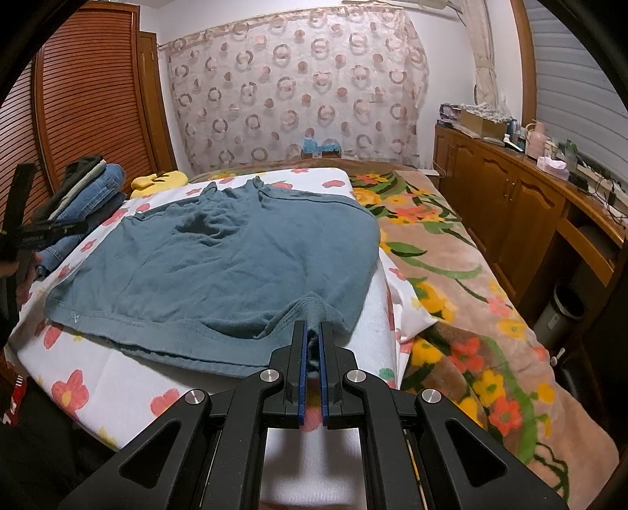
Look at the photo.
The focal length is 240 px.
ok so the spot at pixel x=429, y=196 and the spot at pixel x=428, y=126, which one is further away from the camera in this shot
the spot at pixel x=428, y=126
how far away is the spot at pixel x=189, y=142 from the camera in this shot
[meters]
about 1.91 m
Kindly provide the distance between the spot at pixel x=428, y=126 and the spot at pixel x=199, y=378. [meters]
about 2.29 m
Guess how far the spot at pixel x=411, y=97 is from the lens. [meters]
about 1.61 m
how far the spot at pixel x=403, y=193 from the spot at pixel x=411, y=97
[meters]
about 1.26 m
